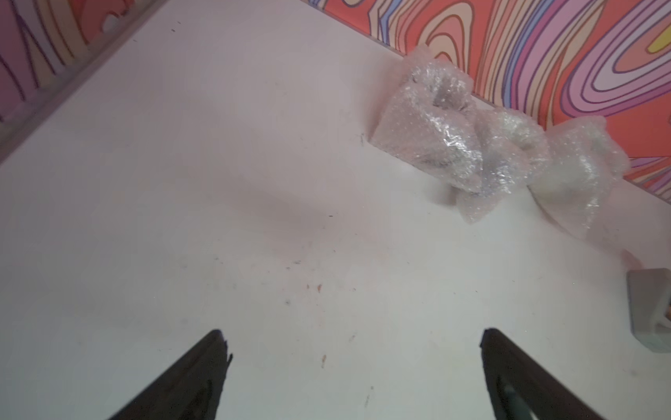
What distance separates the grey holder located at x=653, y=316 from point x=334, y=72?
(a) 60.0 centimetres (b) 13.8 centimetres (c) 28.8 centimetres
(a)

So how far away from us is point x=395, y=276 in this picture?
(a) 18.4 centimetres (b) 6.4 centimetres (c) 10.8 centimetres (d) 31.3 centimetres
(d)

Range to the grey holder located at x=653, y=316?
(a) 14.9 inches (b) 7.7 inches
(a)

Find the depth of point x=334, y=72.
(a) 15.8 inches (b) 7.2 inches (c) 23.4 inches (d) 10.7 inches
(a)

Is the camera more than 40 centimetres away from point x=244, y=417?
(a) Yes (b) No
(b)

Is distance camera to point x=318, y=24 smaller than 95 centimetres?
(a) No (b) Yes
(b)

